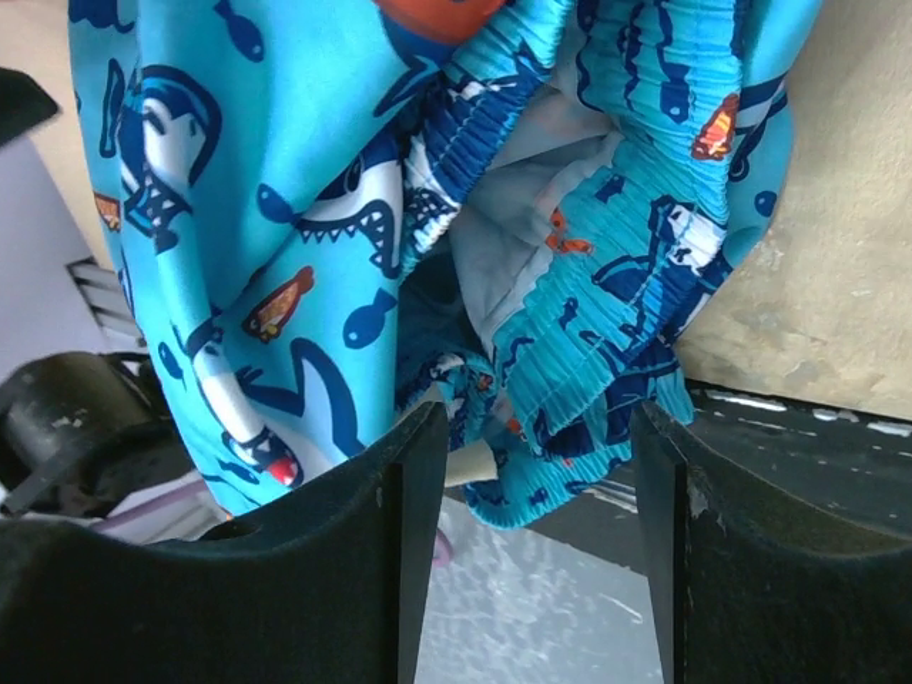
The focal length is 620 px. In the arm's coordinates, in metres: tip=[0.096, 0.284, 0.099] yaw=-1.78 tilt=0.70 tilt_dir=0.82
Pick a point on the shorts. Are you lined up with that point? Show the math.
Shorts: at (600, 301)
Spot straight below the gripper: (627, 340)
Offset right in the image ≈ -0.011 m
Offset up in the image ≈ 0.009 m
Image right, in the arm's axes = (cos(yaw), sin(yaw)) = (cos(-1.78), sin(-1.78)) = (-0.208, -0.978)
Image up, in the arm's axes = (-sin(yaw), cos(yaw)) = (0.978, -0.208)
Move = offset right × image right + offset up × image up = -0.011 × (-0.208, -0.978) + 0.009 × (0.978, -0.208) = (0.011, 0.009) m
Target = tip + move = (0.096, 0.284) + (0.011, 0.009) = (0.107, 0.293) m
Distance to move = √(0.011² + 0.009²) = 0.014 m
Lined up (within 0.02 m)? 0.014 < 0.02, so yes
